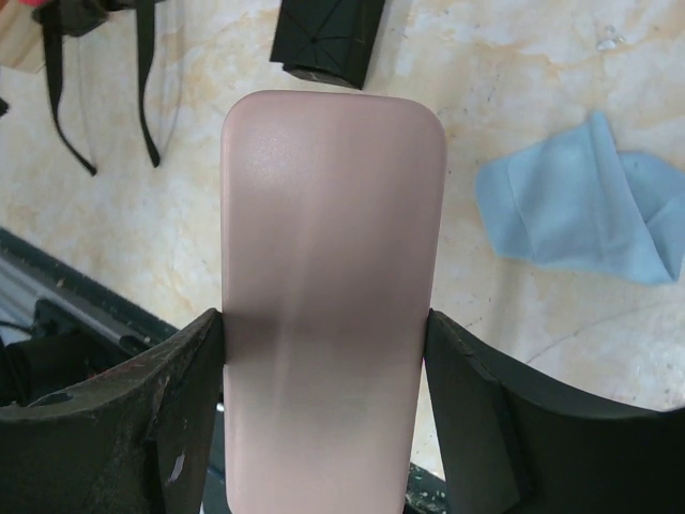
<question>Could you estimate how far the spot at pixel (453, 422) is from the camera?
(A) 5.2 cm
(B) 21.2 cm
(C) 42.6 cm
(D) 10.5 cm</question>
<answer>D</answer>
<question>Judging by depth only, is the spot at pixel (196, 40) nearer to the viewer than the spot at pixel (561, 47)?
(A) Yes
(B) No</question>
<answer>B</answer>
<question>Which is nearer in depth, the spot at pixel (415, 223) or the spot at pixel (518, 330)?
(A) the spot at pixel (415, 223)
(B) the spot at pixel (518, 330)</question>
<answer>A</answer>
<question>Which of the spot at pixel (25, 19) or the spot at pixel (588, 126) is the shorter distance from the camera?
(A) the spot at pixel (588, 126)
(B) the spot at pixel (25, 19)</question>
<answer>A</answer>
